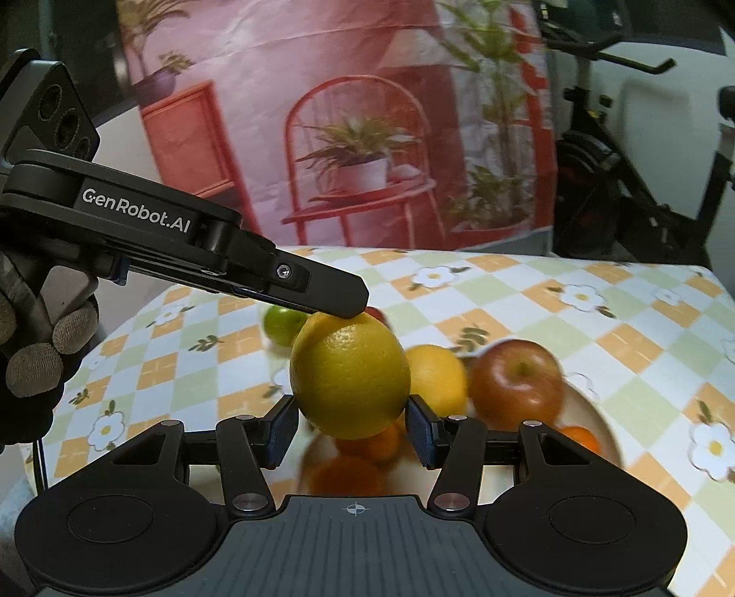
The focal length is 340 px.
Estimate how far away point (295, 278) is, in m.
0.12
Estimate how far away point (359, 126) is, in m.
0.80
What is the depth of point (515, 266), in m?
0.39
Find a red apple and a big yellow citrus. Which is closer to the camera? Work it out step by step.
Red apple: pixel (517, 382), depth ≈ 17.5 cm
Big yellow citrus: pixel (350, 378), depth ≈ 11.8 cm
Depths: 11.8 < 17.5
Closer to the camera: big yellow citrus
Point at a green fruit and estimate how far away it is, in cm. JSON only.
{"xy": [281, 324], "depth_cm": 32.5}
